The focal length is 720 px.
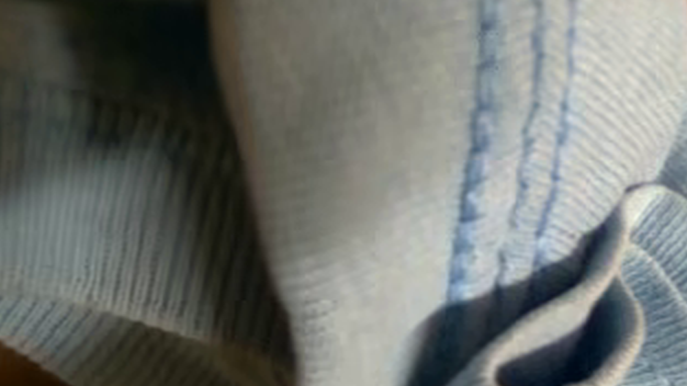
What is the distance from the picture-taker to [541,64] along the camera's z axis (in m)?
0.07

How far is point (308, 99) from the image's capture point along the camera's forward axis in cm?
6.2

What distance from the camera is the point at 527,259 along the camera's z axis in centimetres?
7.5

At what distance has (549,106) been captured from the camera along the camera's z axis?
6.9 centimetres

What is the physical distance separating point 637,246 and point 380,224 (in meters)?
0.04

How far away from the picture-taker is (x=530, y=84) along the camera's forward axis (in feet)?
0.22

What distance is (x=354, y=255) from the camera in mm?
64

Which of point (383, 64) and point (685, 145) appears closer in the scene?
point (383, 64)

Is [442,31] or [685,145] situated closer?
[442,31]

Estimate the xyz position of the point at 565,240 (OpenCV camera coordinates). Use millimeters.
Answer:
(24, 5, 76)

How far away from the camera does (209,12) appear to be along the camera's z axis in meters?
0.07

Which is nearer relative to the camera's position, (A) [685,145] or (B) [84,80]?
(B) [84,80]

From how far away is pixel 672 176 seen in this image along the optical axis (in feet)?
0.28

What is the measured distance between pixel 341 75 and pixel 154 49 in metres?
0.02

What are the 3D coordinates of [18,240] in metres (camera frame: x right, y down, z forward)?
(-0.029, 0.004, 0.066)

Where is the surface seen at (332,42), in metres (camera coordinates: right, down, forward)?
(-0.001, -0.012, 0.061)

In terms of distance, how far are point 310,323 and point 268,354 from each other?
12 millimetres

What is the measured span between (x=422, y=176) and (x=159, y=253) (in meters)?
0.03

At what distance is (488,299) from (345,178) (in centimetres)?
2.3

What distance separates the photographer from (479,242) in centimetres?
7.1

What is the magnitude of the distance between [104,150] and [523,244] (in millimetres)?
42
